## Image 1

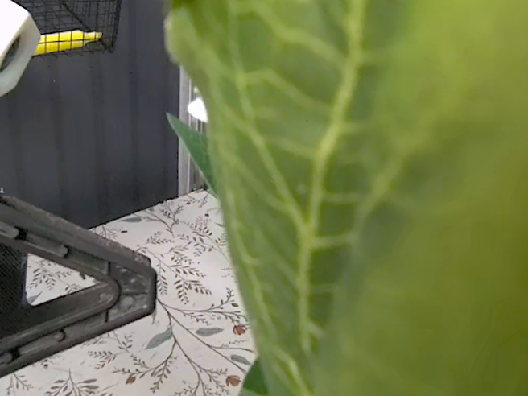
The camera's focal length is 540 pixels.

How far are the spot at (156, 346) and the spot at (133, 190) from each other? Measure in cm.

It comes to 34 cm.

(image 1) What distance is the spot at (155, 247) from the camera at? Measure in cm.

About 76 cm from the camera.

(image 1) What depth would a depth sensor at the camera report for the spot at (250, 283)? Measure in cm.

It's roughly 8 cm from the lens.

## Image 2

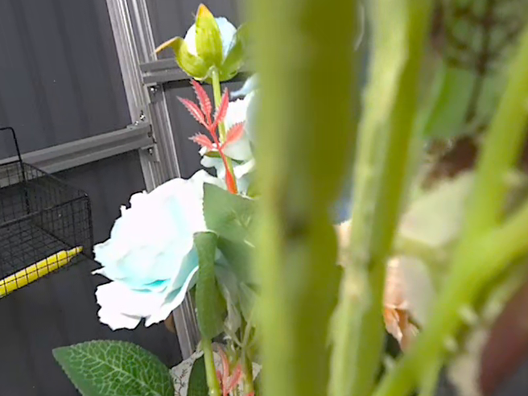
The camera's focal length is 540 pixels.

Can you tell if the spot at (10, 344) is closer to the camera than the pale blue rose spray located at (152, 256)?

nope

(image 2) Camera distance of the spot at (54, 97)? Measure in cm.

I'd estimate 83 cm.

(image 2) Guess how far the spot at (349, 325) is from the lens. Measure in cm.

The camera is 6 cm from the spot at (349, 325).

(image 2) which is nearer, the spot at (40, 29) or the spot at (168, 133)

The closer one is the spot at (40, 29).

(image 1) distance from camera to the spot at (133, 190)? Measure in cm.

The depth is 88 cm.

